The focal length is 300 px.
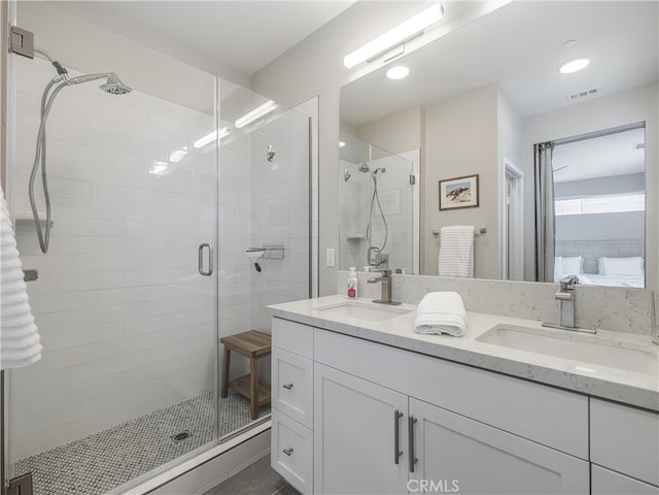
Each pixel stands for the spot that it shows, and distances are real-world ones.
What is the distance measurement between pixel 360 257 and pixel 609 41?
1.30 meters

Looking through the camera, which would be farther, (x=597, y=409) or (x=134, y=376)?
(x=134, y=376)

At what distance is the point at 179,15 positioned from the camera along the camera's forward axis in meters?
1.86

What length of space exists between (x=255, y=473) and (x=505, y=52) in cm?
228

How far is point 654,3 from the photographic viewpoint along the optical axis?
94 cm

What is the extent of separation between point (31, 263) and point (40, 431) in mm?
863

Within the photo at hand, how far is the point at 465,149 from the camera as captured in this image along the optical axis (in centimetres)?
134

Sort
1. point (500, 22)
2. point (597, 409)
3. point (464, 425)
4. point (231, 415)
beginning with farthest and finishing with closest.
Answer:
1. point (231, 415)
2. point (500, 22)
3. point (464, 425)
4. point (597, 409)

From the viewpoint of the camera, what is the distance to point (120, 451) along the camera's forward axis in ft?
5.28

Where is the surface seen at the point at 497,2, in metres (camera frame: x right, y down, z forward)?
(0.69, -1.00, 1.23)

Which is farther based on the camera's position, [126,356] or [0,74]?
[126,356]

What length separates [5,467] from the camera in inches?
43.2

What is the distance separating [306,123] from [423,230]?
1.14 meters

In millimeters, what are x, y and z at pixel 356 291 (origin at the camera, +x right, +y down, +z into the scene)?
(154, 248, 1709)

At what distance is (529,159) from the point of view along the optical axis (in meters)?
1.18

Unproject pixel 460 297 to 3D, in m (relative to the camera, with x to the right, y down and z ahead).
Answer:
(0.56, 0.21, 1.28)

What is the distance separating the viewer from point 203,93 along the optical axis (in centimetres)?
202

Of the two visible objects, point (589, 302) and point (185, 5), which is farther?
point (185, 5)

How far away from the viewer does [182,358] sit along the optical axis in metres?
2.07

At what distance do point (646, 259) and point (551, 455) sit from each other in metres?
0.72

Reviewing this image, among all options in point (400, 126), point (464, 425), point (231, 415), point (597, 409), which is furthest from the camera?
point (231, 415)

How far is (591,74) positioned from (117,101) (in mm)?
2354

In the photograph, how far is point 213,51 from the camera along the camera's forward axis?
7.20 feet
